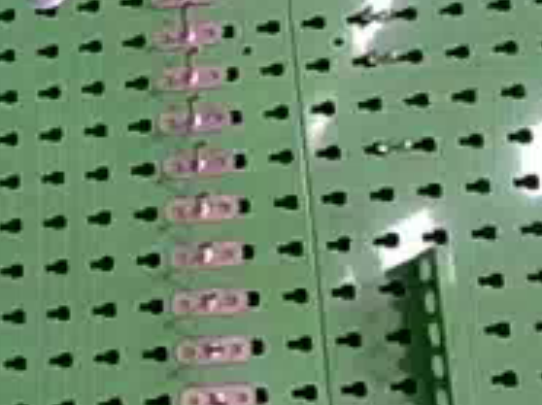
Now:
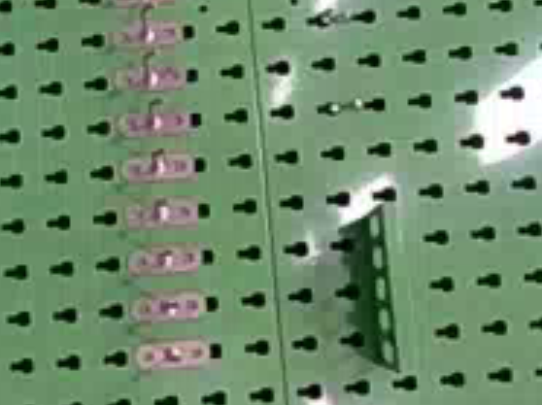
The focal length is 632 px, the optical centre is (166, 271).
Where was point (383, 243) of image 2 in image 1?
[435, 286]
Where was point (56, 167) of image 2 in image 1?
[100, 208]
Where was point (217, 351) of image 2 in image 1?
[263, 395]
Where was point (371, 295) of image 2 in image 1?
[423, 341]
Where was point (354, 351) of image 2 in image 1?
[405, 397]
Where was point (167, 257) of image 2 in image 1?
[211, 300]
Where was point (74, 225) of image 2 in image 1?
[117, 267]
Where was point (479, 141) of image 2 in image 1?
[534, 181]
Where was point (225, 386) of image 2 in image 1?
out of view
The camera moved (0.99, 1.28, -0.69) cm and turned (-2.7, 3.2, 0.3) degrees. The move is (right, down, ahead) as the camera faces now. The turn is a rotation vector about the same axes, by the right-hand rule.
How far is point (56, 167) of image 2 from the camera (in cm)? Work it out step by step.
In image 1: (100, 208)
Lens distortion: small
Without the rotation = (100, 208) rotated by (2.7, -3.2, -0.3) degrees = (63, 178)
Disparity in y = 178 - 167 = 11 px
Pixels from centre = 178 - 271 = -93 px
Depth = (focal length × move down - pixels from centre × move ahead) / disparity = (632 × 1.28 - (-93) × (-0.69)) / 11 = (808.96 - 64.17) / 11 = 744.79 / 11 = 67.7 cm
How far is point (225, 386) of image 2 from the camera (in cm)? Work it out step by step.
In image 1: out of view, so can't triangulate
Estimated depth ≈ 66.0 cm
